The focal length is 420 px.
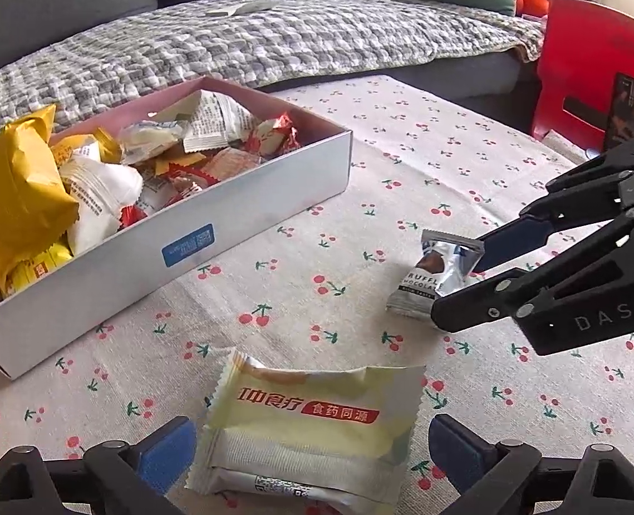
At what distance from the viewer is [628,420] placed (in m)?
0.156

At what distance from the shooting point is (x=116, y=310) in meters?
0.204

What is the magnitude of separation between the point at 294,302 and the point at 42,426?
0.145 m

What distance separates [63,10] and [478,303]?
89.2 centimetres

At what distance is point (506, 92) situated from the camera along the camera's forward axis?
2.531 feet

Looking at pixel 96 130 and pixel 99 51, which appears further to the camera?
pixel 99 51

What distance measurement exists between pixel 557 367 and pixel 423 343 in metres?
0.074

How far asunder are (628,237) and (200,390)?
191mm

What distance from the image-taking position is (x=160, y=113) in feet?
1.007

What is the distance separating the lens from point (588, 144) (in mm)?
569

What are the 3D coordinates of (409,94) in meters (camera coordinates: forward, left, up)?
(0.467, -0.110, 0.199)

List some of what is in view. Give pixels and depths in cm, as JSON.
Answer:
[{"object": "red chair", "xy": [607, 81], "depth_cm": 49.0}, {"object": "pale yellow snack packet", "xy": [313, 426], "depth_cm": 14.4}]

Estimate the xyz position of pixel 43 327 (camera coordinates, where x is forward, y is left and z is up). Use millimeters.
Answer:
(174, 137, -30)

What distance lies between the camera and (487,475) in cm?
7.5

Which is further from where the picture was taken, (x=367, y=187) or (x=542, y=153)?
(x=542, y=153)

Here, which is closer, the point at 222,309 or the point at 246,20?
the point at 222,309

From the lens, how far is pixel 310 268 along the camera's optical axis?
232 mm

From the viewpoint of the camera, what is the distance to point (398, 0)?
951 millimetres
